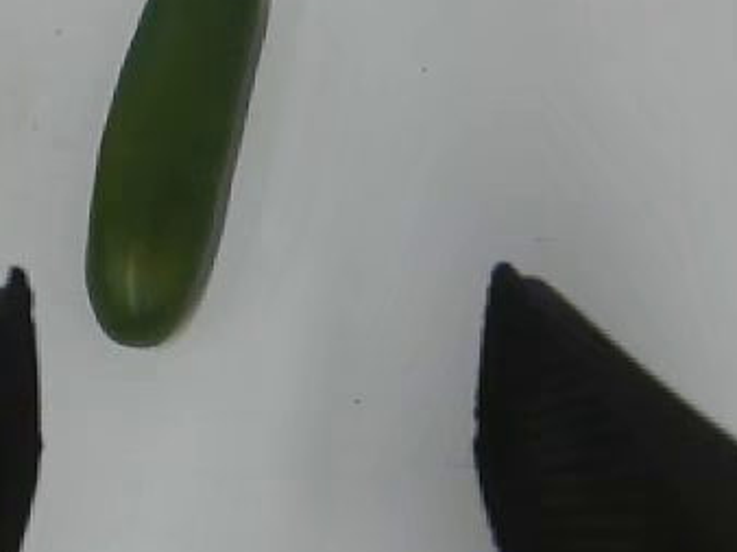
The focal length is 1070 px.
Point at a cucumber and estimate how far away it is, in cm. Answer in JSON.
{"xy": [171, 134], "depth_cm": 38.7}
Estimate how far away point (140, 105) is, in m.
0.391
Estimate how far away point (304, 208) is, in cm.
41.5
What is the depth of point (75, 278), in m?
0.406
